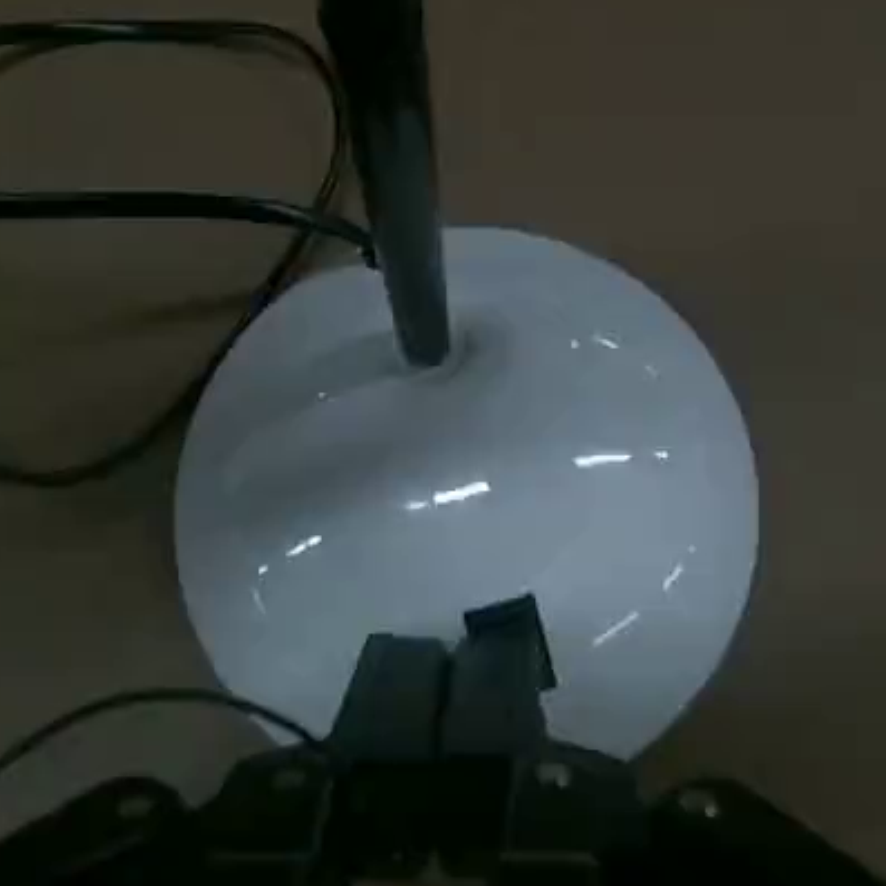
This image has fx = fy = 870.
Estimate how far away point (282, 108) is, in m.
0.245
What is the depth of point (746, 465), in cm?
20.9
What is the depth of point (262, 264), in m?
0.231
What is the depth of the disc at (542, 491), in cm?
20.8
